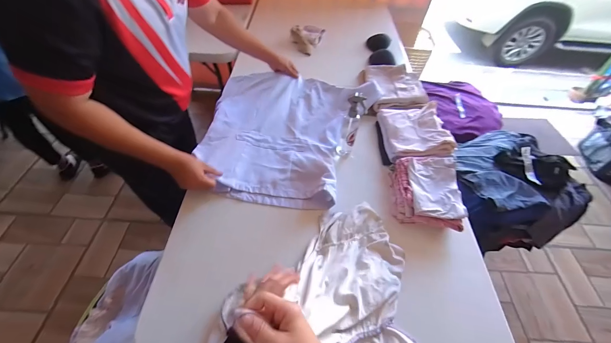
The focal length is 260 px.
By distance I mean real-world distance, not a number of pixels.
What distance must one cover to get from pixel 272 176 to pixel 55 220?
144.3 centimetres

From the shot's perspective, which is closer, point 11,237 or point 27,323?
point 27,323

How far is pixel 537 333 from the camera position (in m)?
1.189

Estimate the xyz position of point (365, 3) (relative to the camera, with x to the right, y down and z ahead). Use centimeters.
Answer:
(35.9, -101.0, 157.0)

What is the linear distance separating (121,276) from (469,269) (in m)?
1.024

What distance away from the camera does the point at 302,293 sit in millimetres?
468

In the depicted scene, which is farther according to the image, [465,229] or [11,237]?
[11,237]

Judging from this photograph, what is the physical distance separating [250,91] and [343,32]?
620mm

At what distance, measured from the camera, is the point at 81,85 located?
0.483m

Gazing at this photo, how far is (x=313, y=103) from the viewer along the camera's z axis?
0.949 metres

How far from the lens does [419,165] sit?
27.92 inches

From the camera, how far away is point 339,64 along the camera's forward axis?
1192mm

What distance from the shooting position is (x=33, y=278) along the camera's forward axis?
48.35 inches

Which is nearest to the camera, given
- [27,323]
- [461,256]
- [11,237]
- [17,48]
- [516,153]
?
[17,48]

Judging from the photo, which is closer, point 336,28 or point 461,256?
point 461,256

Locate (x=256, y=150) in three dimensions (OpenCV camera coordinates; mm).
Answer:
(-150, -64, 800)

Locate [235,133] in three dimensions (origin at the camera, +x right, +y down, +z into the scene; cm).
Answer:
(-21.3, -11.7, 80.2)

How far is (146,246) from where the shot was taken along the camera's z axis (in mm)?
1398

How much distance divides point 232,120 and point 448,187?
674 mm

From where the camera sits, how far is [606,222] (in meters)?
1.629

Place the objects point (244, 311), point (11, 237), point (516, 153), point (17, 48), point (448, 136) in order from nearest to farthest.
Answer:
point (244, 311) → point (17, 48) → point (448, 136) → point (516, 153) → point (11, 237)

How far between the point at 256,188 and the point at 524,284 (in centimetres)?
146.0

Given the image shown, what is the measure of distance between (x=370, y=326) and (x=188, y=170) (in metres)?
0.525
